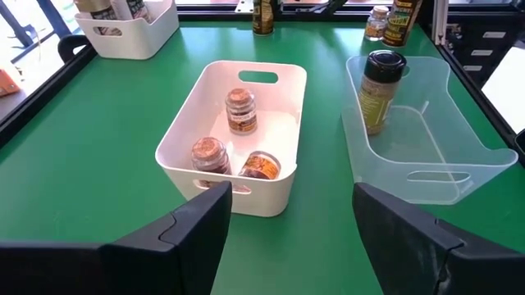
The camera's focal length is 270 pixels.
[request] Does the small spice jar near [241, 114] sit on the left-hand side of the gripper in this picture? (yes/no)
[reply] yes
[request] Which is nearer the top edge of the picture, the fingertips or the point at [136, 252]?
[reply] the fingertips
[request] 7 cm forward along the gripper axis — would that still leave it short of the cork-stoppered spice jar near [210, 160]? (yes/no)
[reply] yes
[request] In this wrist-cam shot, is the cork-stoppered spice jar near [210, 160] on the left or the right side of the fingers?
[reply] left
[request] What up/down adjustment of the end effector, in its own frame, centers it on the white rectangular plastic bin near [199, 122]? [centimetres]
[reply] down by 2.9 cm
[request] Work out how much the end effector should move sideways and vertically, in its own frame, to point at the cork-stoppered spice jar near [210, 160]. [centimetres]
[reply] left by 6.8 cm, down by 5.0 cm
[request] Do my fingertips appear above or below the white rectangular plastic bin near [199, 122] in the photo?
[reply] below
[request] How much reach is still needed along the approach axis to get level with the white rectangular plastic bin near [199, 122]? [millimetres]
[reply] 240 mm
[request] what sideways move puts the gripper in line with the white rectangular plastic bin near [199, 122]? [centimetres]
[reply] left by 9.6 cm
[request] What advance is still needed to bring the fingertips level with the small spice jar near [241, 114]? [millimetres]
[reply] 252 mm
